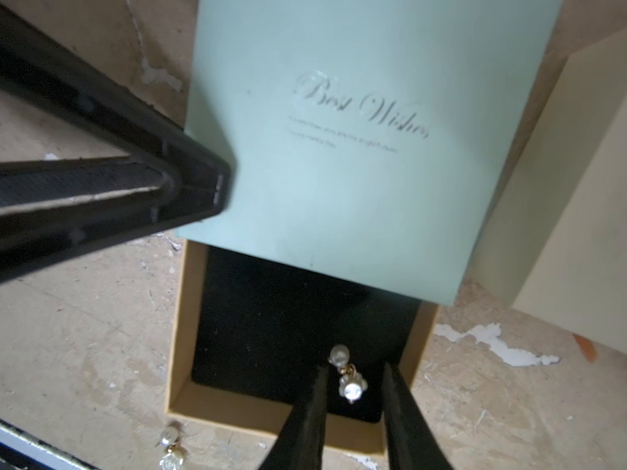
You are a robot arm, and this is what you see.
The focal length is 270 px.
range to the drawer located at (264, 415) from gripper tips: 45mm
